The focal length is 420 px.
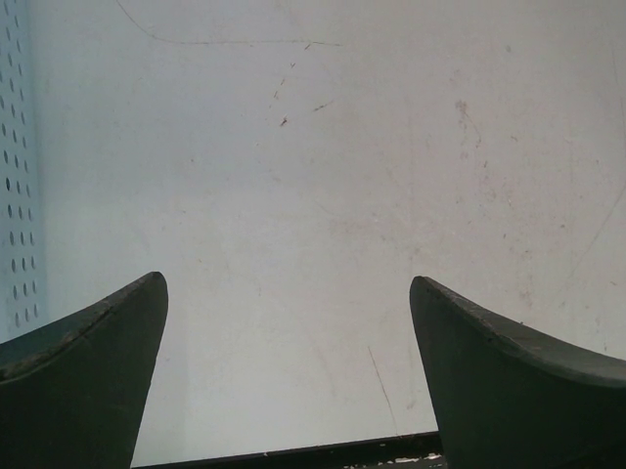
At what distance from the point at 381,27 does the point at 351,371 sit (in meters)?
0.274

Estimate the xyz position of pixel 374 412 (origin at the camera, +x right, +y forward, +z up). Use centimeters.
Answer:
(4.8, 33.2, -14.1)

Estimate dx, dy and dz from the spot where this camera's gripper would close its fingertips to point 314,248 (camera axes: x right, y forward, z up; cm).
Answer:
(1.1, 17.2, 0.7)

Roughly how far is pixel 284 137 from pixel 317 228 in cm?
7.3

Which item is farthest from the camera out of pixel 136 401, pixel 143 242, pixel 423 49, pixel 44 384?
pixel 423 49

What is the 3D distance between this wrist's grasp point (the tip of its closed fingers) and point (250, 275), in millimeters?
164

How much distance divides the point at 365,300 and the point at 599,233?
233 mm

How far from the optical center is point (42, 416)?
0.073 metres

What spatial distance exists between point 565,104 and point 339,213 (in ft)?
0.770

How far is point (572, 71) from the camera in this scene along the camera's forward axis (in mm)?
386

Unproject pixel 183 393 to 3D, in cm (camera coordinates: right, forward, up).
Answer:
(-9.3, 29.4, -11.3)

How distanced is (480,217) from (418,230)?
0.193 feet

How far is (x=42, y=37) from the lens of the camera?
273mm

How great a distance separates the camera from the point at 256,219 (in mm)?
310

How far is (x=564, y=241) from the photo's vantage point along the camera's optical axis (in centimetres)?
38.1

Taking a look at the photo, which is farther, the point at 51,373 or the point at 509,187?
the point at 509,187

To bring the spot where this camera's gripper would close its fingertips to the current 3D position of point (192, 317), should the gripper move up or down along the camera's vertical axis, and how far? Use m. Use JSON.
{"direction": "down", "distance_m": 0.041}

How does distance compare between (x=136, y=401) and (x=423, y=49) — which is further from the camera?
(x=423, y=49)

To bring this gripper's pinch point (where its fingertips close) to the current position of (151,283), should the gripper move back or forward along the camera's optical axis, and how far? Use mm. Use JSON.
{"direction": "back", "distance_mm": 18}

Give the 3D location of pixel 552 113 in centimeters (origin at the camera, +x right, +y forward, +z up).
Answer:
(21.1, 37.9, 10.7)

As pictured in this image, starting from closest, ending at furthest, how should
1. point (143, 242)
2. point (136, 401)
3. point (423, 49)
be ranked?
point (136, 401) < point (143, 242) < point (423, 49)

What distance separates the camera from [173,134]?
0.295m

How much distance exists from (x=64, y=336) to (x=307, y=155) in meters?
0.252

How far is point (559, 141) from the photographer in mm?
381

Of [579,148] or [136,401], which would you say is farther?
[579,148]

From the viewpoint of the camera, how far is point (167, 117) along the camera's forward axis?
294 mm

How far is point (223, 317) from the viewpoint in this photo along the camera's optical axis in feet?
0.993
